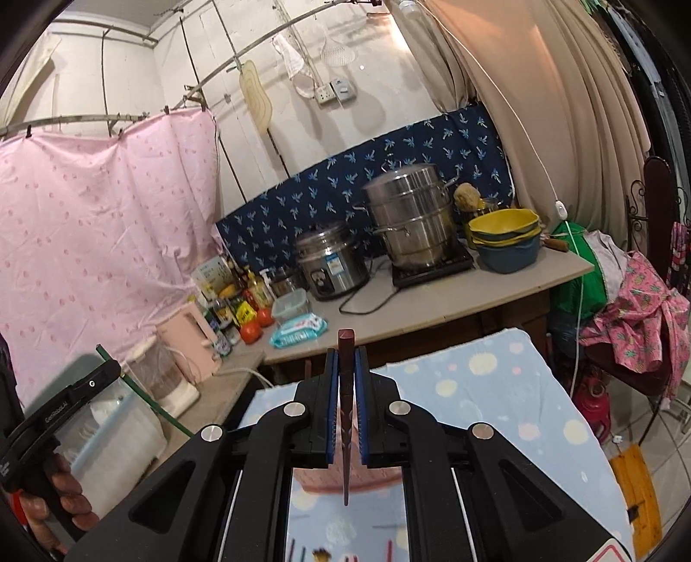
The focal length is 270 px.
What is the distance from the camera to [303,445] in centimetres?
6.4

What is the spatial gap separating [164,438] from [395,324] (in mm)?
717

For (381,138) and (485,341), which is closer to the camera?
(485,341)

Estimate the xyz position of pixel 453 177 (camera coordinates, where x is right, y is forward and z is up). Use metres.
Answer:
(0.459, 1.024, 0.492)

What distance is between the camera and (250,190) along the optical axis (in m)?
1.298

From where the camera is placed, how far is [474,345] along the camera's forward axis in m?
0.543

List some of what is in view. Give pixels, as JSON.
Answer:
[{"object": "dark red chopstick", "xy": [347, 346]}]

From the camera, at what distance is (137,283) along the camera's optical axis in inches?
30.46

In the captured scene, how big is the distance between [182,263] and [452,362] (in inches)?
46.11

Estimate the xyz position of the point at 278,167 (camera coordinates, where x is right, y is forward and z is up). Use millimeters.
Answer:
(-349, 1231, 623)

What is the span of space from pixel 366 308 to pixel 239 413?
1.675ft

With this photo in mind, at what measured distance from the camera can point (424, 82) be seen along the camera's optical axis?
94.7 centimetres

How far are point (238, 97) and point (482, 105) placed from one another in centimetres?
121.1

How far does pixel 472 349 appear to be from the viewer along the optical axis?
537 millimetres

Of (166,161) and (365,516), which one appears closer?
(365,516)

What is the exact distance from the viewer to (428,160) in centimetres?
101.6

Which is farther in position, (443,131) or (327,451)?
(443,131)

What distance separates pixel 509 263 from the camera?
2.219ft
